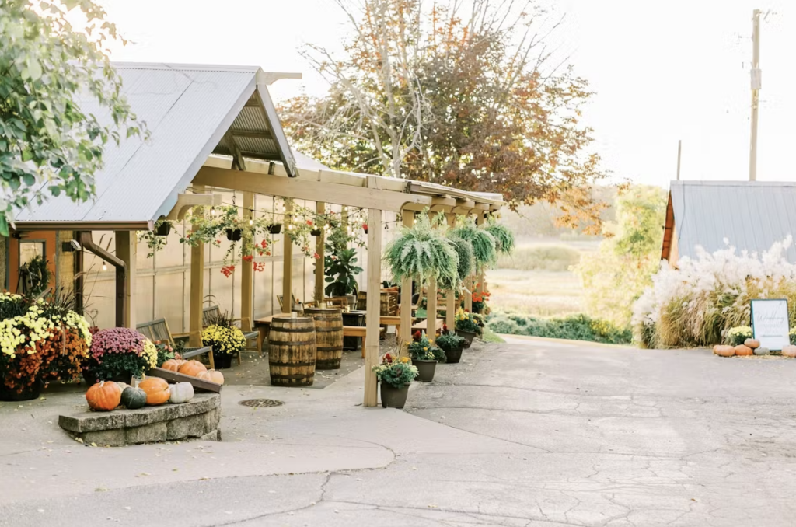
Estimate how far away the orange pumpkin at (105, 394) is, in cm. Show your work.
Endpoints: (85, 396), (121, 396)
Physical size ≈ 31.0 cm
Apparent size = 121 - 85 = 36 px
Focal length ≈ 850 px
Distance from the camera = focal length * physical size / apparent size = 850 * 31.0 / 36 = 731.9 cm
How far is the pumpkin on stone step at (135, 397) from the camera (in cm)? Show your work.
Endpoints: (121, 397), (146, 397)
Physical size ≈ 22.7 cm
Apparent size = 146 - 121 = 25 px
Distance from the camera = focal length * physical size / apparent size = 850 * 22.7 / 25 = 771.8 cm
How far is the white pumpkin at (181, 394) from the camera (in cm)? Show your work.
Endpoints: (169, 392), (194, 392)
Physical size ≈ 22.5 cm
Apparent size = 194 - 169 = 25 px
Distance from the camera = focal length * physical size / apparent size = 850 * 22.5 / 25 = 765.0 cm
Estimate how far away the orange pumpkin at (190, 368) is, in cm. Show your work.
Endpoints: (180, 364), (205, 371)
Physical size ≈ 27.9 cm
Apparent size = sqrt((205 - 180)^2 + (371 - 364)^2) = 26 px
Distance from the camera = focal length * physical size / apparent size = 850 * 27.9 / 26 = 912.1 cm
